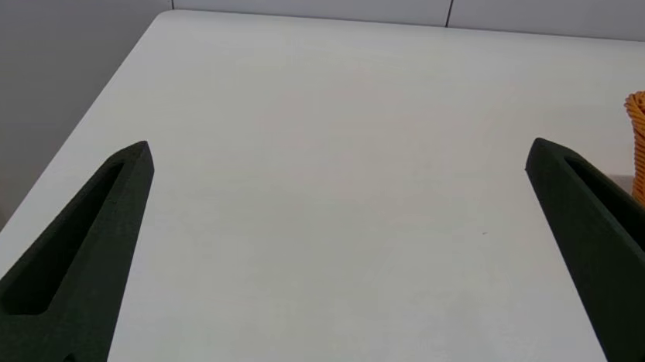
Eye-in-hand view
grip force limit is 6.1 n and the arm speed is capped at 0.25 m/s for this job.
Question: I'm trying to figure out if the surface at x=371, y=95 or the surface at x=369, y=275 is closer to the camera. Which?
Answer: The surface at x=369, y=275

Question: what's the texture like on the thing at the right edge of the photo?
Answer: woven or rope-like ridges

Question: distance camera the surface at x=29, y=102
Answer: Roughly 81.9 centimeters

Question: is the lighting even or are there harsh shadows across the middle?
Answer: fairly even, no harsh shadows

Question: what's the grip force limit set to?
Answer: the grip force limit is 6.1 n.

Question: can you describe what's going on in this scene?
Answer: a pair of dark gripper fingers is held open over a mostly empty white table. an orange-brown woven-looking item is partly visible at the right edge, and there are grey surfaces behind and to the left of the table.

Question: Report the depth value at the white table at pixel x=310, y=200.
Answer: Roughly 42.0 centimeters

